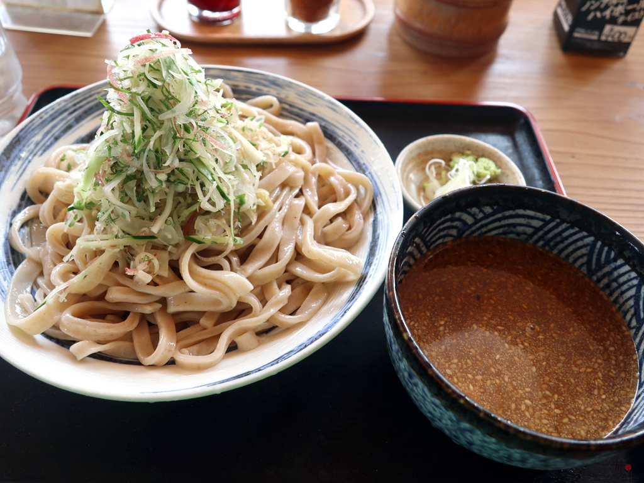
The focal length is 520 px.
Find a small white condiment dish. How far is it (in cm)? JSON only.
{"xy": [444, 152], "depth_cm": 38.8}
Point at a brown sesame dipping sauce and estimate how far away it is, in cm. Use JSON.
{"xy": [523, 334], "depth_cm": 24.6}
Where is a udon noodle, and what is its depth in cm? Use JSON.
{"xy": [190, 269], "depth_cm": 28.0}
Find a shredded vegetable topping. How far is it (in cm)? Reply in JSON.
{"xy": [168, 155], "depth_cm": 26.1}
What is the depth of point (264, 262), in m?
0.298
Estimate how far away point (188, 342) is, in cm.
27.4
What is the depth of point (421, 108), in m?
0.420
